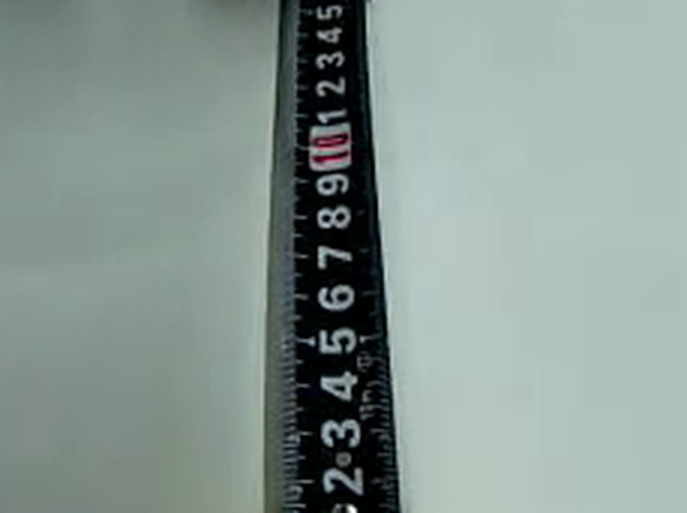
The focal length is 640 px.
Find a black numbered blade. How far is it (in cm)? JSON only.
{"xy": [337, 394], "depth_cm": 12.7}
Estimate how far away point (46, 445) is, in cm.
12.8
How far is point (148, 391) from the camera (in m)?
0.136
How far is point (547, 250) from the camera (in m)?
0.163
